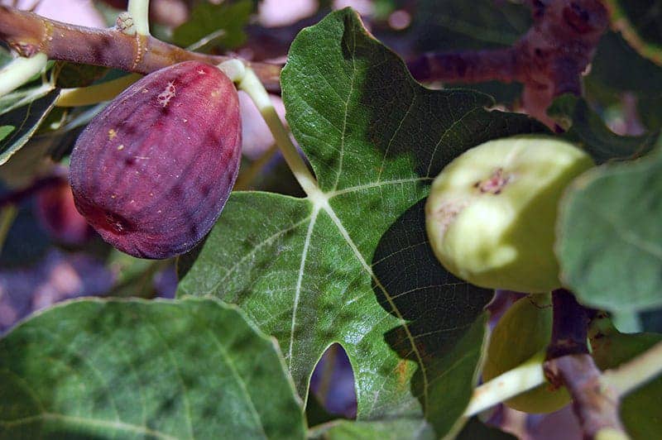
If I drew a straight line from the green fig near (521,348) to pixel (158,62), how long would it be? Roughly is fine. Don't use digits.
sixteen centimetres

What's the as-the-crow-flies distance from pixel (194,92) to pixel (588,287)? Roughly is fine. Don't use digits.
sixteen centimetres

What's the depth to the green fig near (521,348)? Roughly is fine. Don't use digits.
thirty-six centimetres

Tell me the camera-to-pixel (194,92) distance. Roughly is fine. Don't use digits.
thirty-seven centimetres

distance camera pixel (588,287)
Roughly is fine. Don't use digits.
twenty-eight centimetres

